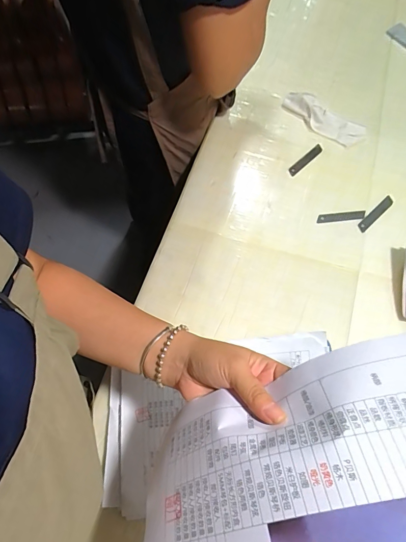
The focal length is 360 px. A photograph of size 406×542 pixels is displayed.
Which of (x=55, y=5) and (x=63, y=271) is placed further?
(x=55, y=5)

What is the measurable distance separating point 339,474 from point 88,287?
0.910ft

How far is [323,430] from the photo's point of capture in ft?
0.754

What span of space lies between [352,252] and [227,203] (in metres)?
0.228

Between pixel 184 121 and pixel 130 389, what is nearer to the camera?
pixel 130 389

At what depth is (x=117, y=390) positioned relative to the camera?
47.0 centimetres

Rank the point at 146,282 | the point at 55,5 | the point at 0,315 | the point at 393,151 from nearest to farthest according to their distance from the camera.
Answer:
1. the point at 0,315
2. the point at 146,282
3. the point at 393,151
4. the point at 55,5

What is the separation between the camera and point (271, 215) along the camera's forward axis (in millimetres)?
658

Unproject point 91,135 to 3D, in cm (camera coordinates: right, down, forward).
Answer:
(-51.7, -59.0, 175.2)

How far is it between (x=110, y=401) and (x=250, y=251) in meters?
0.334

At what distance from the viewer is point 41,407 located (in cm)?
19.2

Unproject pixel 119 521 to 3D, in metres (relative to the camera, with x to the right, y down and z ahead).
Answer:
(-0.102, 0.307, 0.386)

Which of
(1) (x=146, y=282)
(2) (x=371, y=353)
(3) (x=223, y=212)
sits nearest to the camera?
(2) (x=371, y=353)

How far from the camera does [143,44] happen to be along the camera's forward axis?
1.901 ft

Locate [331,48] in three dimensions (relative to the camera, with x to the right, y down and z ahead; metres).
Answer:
(0.301, -0.508, 0.964)

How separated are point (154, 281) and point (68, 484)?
1.243 ft

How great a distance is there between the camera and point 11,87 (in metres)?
1.570

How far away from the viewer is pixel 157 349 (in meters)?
0.320

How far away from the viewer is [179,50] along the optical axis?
1.863ft

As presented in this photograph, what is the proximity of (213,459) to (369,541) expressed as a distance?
0.108 m

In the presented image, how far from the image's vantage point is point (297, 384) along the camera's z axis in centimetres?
26.9

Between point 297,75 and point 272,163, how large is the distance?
26.9 centimetres

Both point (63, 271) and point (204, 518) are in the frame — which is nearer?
point (204, 518)
